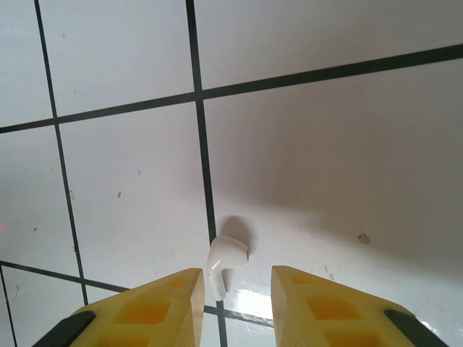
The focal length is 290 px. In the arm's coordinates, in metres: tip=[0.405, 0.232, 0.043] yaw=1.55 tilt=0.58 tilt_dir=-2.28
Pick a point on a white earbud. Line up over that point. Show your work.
White earbud: at (227, 252)
Spot straight below the gripper: (268, 252)
Gap right in the image: about -0.015 m
Gap up in the image: about -0.001 m
Image right, in the arm's axes = (cos(yaw), sin(yaw)) = (cos(1.55), sin(1.55)) = (0.021, 1.000)
Image up, in the arm's axes = (-sin(yaw), cos(yaw)) = (-1.000, 0.021)
Move = gap right * image right + gap up * image up = -0.015 * (0.021, 1.000) + (-0.001) * (-1.000, 0.021) = (0.001, -0.015) m
New position = tip + move = (0.405, 0.232) + (0.001, -0.015) = (0.406, 0.217) m
Length of the move = sqrt(0.001^2 + (-0.015)^2) = 0.015 m
Lined up to begin with (within 0.02 m)? 0.015 < 0.02, so yes
